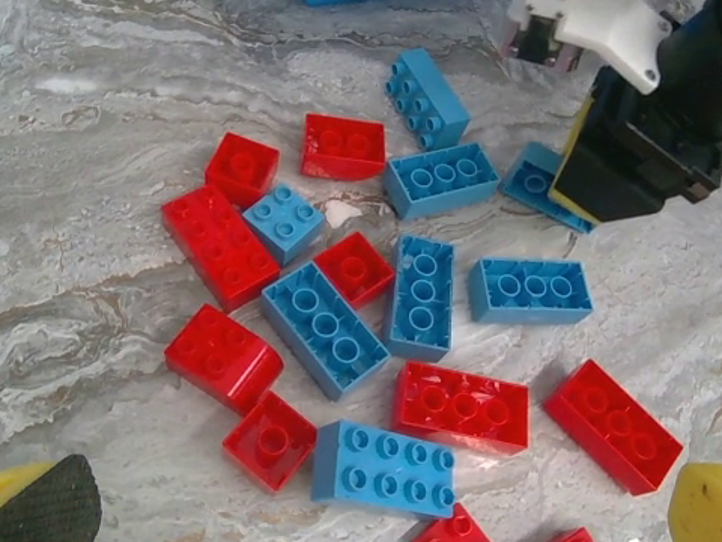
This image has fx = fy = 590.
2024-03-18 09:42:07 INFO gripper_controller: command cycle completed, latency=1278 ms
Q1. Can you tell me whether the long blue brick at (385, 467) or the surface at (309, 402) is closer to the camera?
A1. The long blue brick at (385, 467).

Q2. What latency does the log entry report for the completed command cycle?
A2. 1278 ms

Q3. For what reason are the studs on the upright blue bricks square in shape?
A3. The studs on the upright blue bricks are not square; they are round.

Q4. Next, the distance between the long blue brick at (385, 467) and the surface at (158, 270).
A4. 15.4 cm.

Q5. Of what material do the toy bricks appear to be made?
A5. Glossy plastic

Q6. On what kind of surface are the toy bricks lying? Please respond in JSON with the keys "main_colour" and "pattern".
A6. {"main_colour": "grey", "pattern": "marbled, with veins"}

